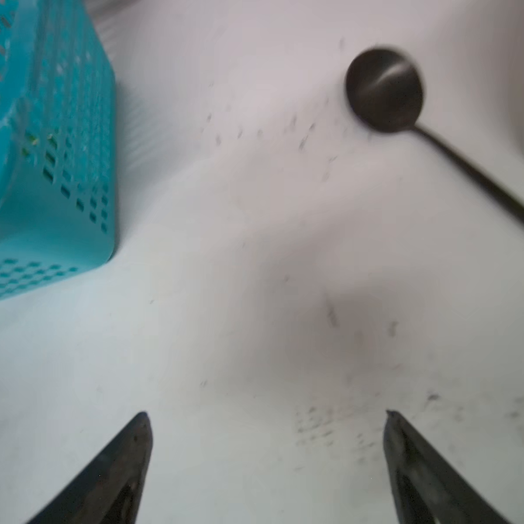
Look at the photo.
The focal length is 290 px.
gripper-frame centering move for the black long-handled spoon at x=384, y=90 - 75 mm to the right; 95 mm up
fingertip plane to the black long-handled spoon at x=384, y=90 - 155 mm
